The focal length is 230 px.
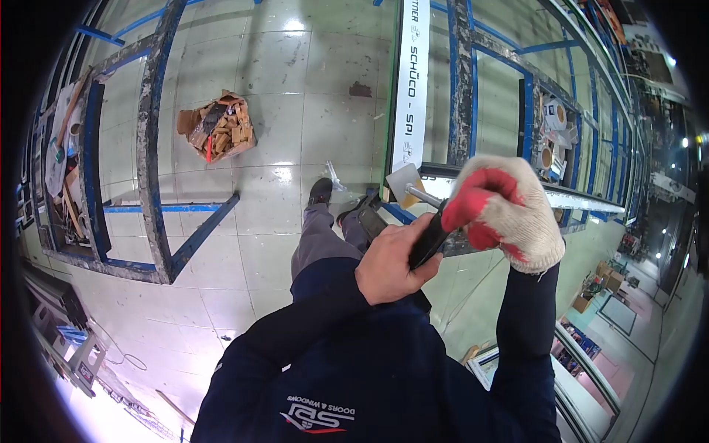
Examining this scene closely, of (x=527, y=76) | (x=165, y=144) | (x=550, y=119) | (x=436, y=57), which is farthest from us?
(x=436, y=57)

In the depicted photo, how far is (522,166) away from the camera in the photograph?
5.75 inches

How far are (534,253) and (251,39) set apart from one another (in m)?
1.50

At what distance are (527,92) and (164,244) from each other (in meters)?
1.18

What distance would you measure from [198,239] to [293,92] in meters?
0.89

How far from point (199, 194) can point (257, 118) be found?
1.805ft

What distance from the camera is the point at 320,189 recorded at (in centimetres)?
124.4

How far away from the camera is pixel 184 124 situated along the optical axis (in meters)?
0.70

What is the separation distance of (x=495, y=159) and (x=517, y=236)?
60mm

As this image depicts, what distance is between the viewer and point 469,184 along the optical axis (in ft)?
0.51

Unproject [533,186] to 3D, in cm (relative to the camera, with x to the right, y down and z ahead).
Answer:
(13.4, -2.8, 14.4)

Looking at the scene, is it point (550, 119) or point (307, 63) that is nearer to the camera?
point (550, 119)

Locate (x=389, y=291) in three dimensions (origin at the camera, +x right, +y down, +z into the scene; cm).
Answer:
(3.0, 9.0, 28.2)

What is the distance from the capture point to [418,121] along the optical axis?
407mm

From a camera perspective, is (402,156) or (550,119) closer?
(402,156)

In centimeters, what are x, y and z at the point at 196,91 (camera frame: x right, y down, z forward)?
(-96.2, -73.8, 86.2)

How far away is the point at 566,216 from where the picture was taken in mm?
786

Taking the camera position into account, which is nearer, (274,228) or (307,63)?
(307,63)

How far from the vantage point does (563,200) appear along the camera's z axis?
63.8 cm

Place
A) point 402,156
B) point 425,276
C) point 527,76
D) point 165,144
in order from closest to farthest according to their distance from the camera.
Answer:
point 425,276, point 402,156, point 527,76, point 165,144

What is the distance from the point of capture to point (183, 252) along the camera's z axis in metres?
0.51

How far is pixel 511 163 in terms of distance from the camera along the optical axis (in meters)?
0.15

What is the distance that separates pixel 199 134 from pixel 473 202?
3.694 feet
